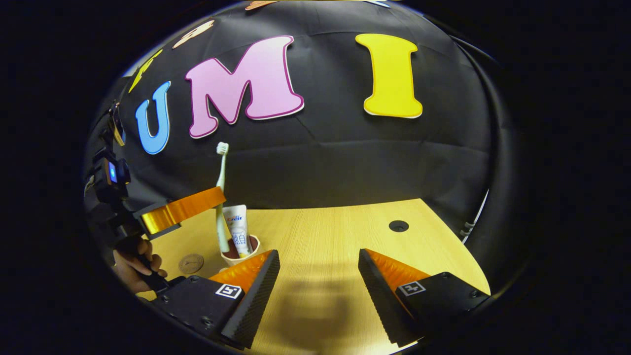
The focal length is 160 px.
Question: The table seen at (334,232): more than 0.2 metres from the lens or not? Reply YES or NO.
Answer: YES

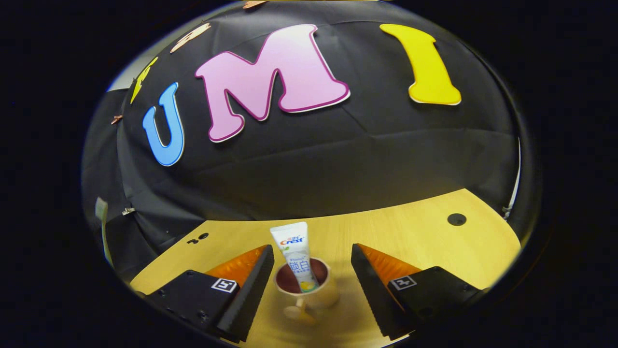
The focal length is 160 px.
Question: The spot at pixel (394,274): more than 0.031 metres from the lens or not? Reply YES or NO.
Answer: YES

